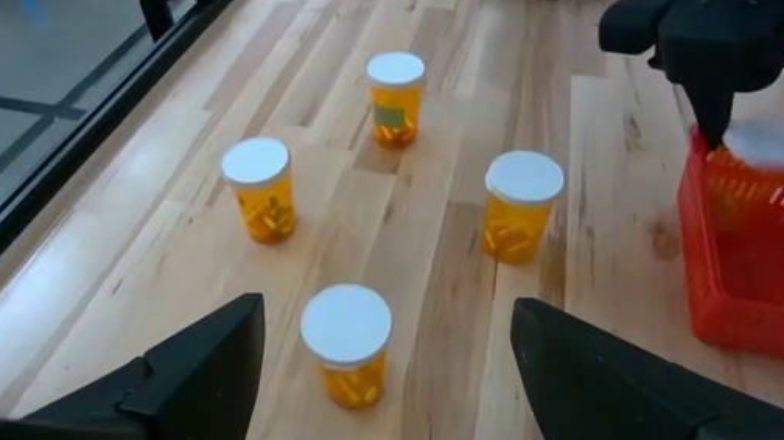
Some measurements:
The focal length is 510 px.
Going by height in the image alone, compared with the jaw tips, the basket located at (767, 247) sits higher.
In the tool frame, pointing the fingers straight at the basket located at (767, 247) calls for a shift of 27.1cm right and 6.7cm down.
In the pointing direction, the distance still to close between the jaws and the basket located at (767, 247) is 21.8cm.
